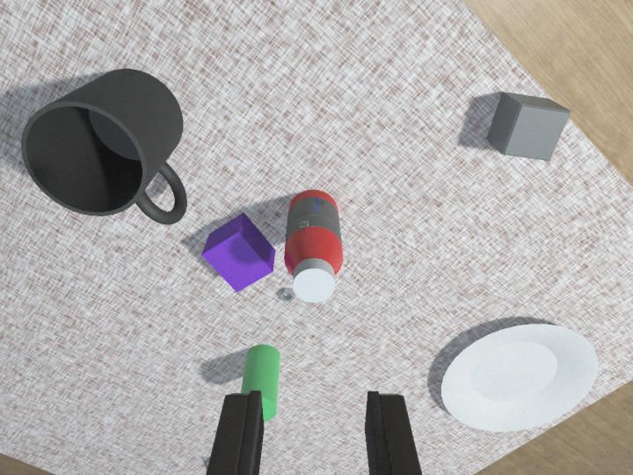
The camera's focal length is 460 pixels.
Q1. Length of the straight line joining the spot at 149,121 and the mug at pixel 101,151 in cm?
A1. Roughly 9.0 centimetres in a straight line.

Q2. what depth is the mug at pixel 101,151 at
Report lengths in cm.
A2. The mug at pixel 101,151 sits about 37.3 centimetres away.

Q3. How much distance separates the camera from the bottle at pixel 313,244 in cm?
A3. Depth: 33.7 centimetres.

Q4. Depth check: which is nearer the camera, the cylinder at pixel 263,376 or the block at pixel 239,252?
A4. It's the block.

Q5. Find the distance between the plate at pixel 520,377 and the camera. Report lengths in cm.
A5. Estimated at 52.9 centimetres.

